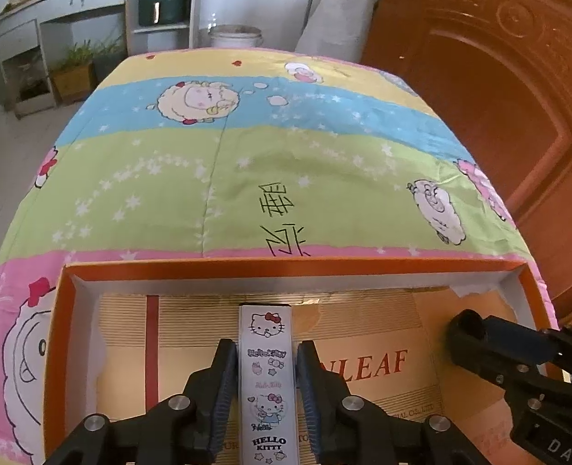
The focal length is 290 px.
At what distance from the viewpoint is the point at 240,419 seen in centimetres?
9.5

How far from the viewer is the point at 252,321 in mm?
123

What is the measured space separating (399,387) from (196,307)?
0.114 meters

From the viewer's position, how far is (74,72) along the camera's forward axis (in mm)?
1038

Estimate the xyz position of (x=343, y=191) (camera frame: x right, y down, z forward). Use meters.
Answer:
(0.042, -0.031, 0.208)

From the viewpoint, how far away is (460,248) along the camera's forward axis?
20.5 centimetres

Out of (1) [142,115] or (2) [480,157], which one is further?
(2) [480,157]

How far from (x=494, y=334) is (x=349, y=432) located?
125mm

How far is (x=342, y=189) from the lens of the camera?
0.209m

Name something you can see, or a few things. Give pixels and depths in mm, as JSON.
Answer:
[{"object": "tray", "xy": [366, 267], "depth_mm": 137}, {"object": "Hello Kitty box", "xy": [270, 394], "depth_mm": 103}, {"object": "tablecloth", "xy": [256, 153], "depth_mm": 218}]

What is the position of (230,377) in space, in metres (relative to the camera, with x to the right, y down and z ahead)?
(-0.021, 0.054, 0.095)

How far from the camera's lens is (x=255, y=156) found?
216 mm

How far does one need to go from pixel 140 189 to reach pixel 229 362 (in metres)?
0.138

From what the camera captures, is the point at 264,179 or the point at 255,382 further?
the point at 264,179

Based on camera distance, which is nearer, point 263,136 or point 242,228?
point 242,228

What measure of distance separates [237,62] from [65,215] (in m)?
0.312

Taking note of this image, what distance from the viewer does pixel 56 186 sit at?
169 mm

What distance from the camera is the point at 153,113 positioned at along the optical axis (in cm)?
24.2
